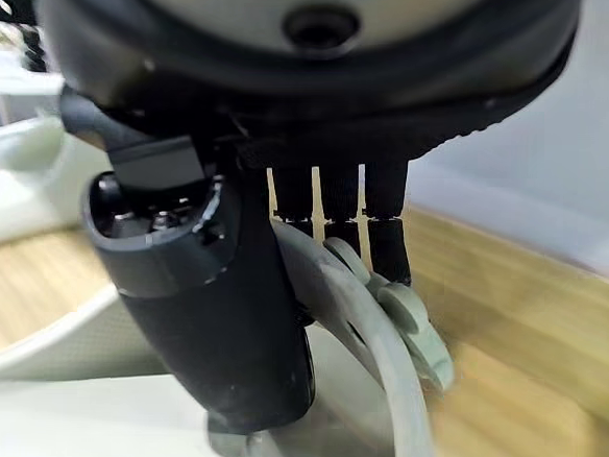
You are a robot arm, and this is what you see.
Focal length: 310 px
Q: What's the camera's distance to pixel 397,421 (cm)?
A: About 7.6 cm.
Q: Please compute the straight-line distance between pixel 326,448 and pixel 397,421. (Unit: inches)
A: Roughly 1.3 in in a straight line.
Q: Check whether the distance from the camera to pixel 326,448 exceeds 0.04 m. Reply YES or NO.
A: YES
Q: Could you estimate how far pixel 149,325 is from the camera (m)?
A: Looks like 0.066 m.
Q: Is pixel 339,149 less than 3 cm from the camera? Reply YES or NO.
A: NO
